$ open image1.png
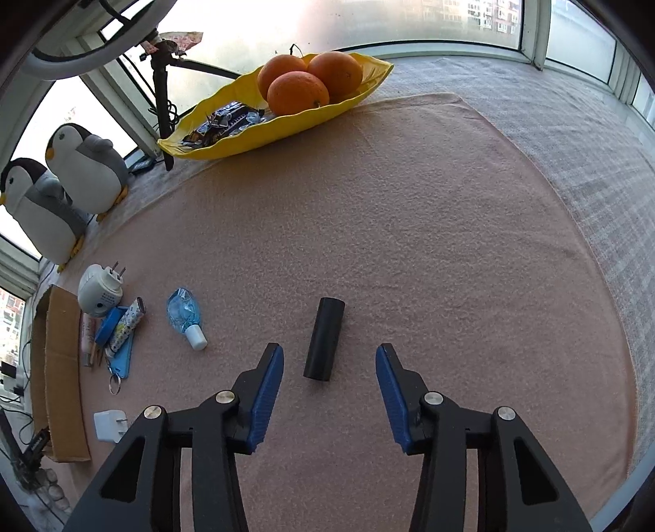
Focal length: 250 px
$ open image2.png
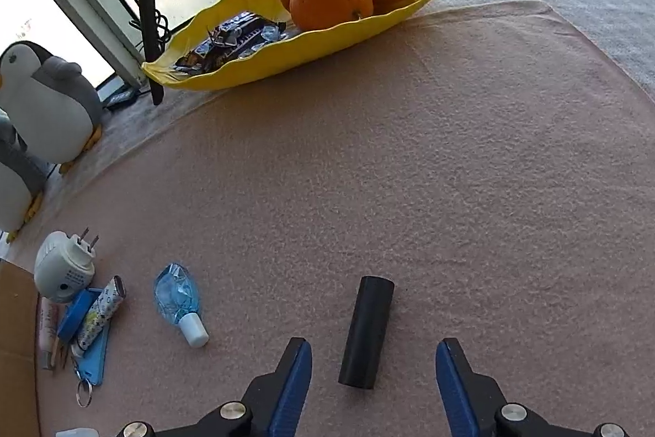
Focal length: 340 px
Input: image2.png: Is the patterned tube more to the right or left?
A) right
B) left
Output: B
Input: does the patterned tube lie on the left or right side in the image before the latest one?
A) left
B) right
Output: A
